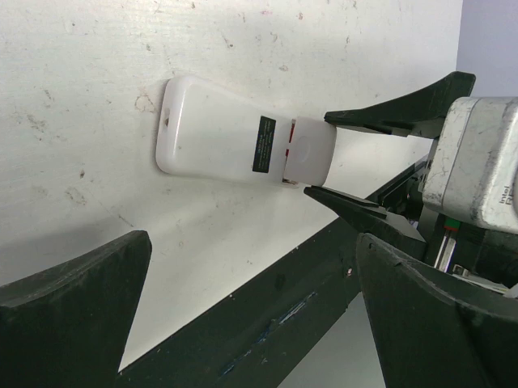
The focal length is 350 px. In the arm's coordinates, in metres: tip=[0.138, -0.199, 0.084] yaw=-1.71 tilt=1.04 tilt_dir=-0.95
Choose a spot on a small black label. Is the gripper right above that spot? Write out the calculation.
Small black label: at (267, 123)
Where the gripper would land: (148, 205)
Error right in the picture ≈ 0.082 m
Error up in the picture ≈ 0.044 m
Picture right, in the arm's axes = (cos(yaw), sin(yaw)) = (cos(-1.71), sin(-1.71)) = (-0.139, -0.990)
Picture up, in the arm's axes = (-sin(yaw), cos(yaw)) = (0.990, -0.139)
Move = error right × picture right + error up × picture up = 0.082 × (-0.139, -0.990) + 0.044 × (0.990, -0.139) = (0.032, -0.087) m
Target = tip + move = (0.138, -0.199) + (0.032, -0.087) = (0.170, -0.286) m
Length of the move = √(0.032² + (-0.087)²) = 0.093 m
Lined up (within 0.02 m)? 0.093 ≥ 0.02, so no
